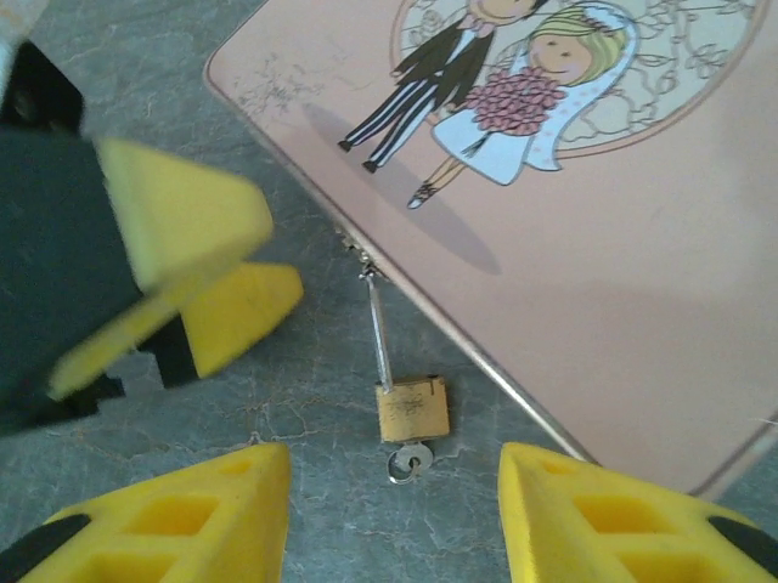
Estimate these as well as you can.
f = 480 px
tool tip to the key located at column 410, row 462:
13 centimetres.
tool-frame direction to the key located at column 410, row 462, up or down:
Shift down.
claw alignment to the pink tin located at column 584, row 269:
Right 5 centimetres / up 2 centimetres.
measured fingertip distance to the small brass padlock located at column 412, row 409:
11 centimetres.
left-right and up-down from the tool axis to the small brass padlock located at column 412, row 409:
Right 1 centimetre / down 6 centimetres.
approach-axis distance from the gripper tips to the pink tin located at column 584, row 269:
5 centimetres.
